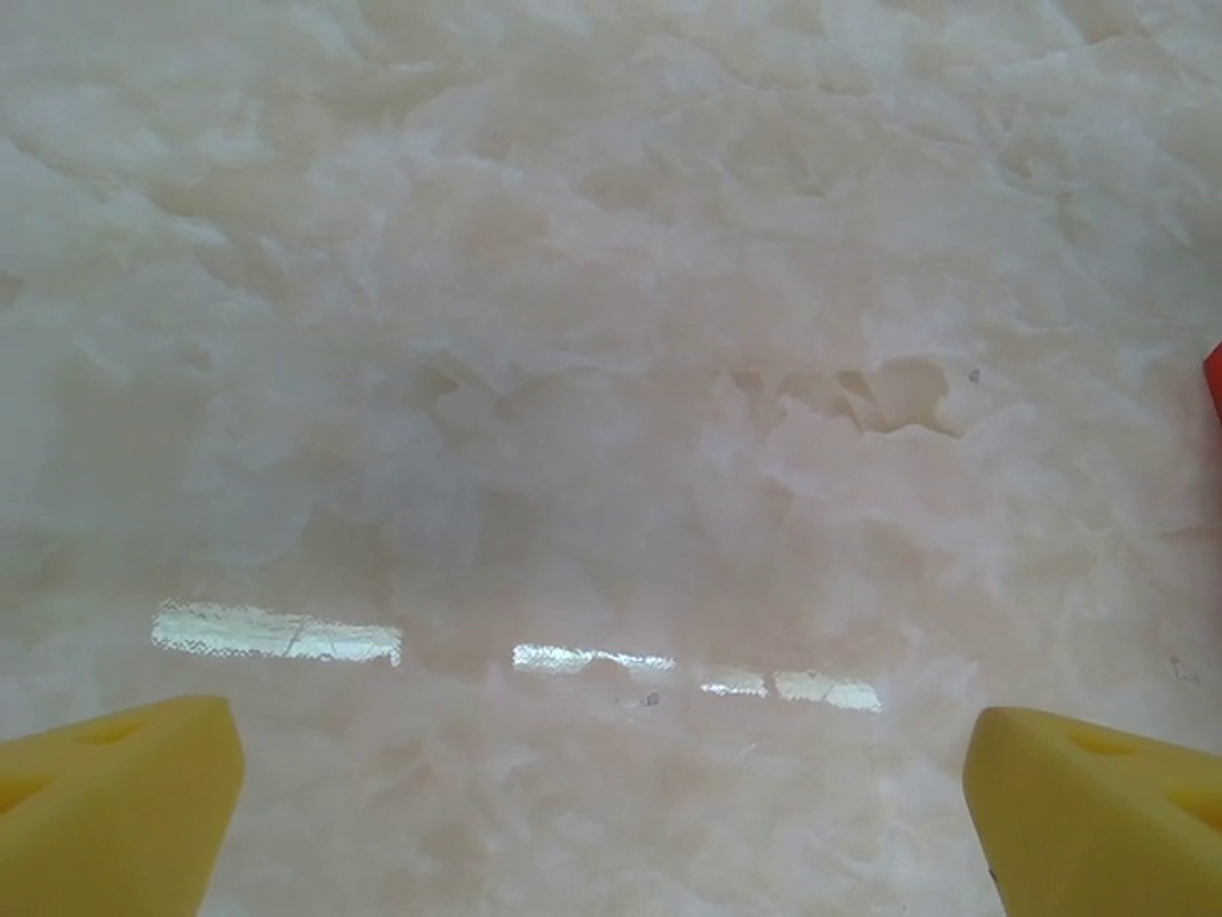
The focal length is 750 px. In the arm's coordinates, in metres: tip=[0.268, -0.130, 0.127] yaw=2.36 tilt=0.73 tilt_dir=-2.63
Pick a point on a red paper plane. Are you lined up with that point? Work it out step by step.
Red paper plane: pixel (1213, 383)
Where the gripper would land, going straight down: (502, 689)
Error right in the picture: about 0.251 m
Error up in the picture: about 0.104 m
Picture right, in the arm's axes = (cos(yaw), sin(yaw)) = (cos(2.36), sin(2.36)) = (-0.710, 0.704)
Picture up, in the arm's axes = (-sin(yaw), cos(yaw)) = (-0.704, -0.710)
Move = error right * picture right + error up * picture up = 0.251 * (-0.710, 0.704) + 0.104 * (-0.704, -0.710) = (-0.251, 0.103) m
Goal = tip + move = (0.268, -0.130) + (-0.251, 0.103) = (0.017, -0.027) m
Length of the move = sqrt((-0.251)^2 + 0.103^2) = 0.271 m
Lined up (within 0.02 m)? 0.271 >= 0.02, so no
